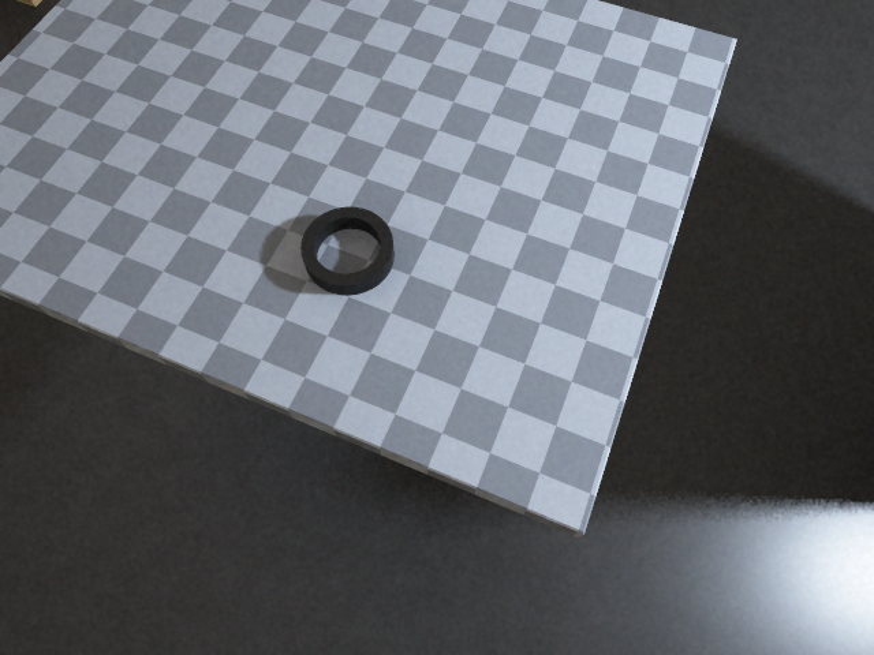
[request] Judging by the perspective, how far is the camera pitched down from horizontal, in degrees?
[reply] 65
